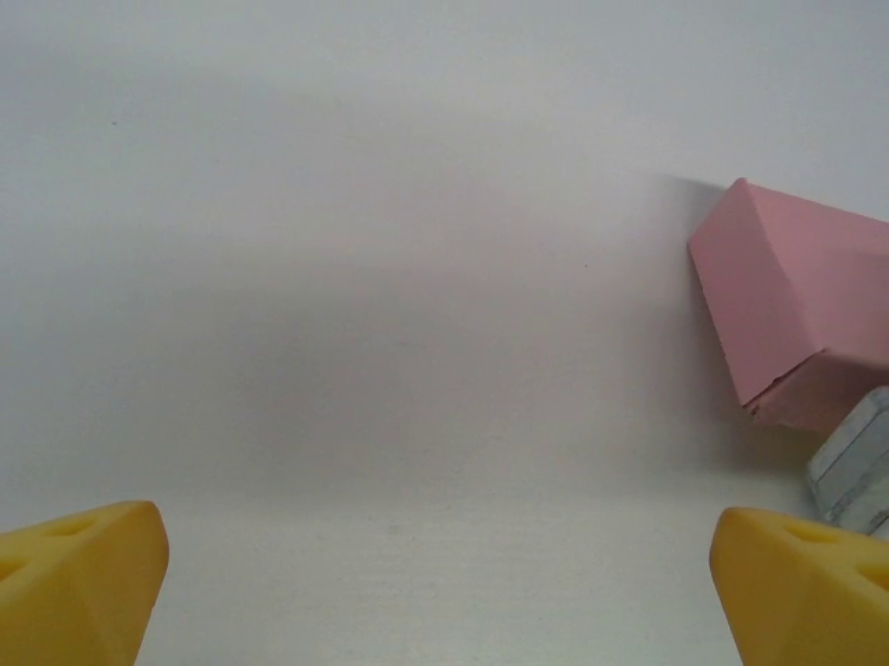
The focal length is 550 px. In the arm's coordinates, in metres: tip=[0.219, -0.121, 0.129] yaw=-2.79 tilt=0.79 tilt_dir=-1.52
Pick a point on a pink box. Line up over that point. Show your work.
Pink box: at (792, 267)
Where the gripper would land: (358, 513)
Gap right in the image ≈ 0.162 m
Gap up in the image ≈ 0.095 m
Image right, in the arm's axes = (cos(yaw), sin(yaw)) = (cos(-2.79), sin(-2.79)) = (-0.939, -0.344)
Image up, in the arm's axes = (-sin(yaw), cos(yaw)) = (0.344, -0.939)
Move = gap right × image right + gap up × image up = 0.162 × (-0.939, -0.344) + 0.095 × (0.344, -0.939) = (-0.119, -0.145) m
Goal = tip + move = (0.219, -0.121) + (-0.119, -0.145) = (0.100, -0.266) m
Distance to move = √((-0.119)² + (-0.145)²) = 0.188 m
Lined up already (within 0.02 m)? 0.188 ≥ 0.02, so no
